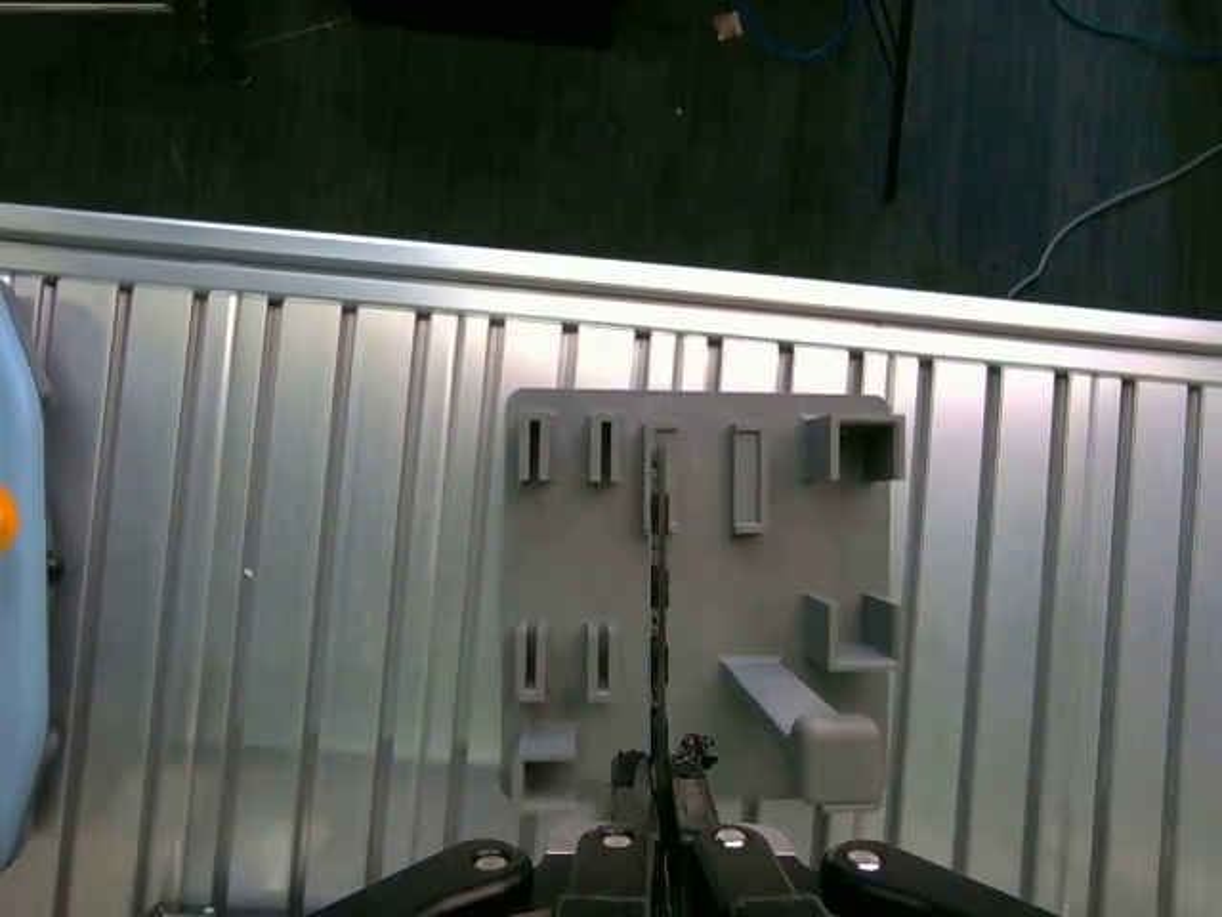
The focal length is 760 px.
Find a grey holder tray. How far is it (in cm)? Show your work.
Pixel: (787, 621)
Endpoints: (504, 598), (897, 606)
Size in the image = sqrt((897 - 504)^2 + (606 - 598)^2) = 393 px
Physical size: about 20.0 cm
Depth = focal length * physical size / size in the image = 760 * 20.0 / 393 = 38.7 cm
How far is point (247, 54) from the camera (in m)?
1.22
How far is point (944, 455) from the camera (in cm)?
41.9
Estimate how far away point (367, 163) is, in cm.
121.7
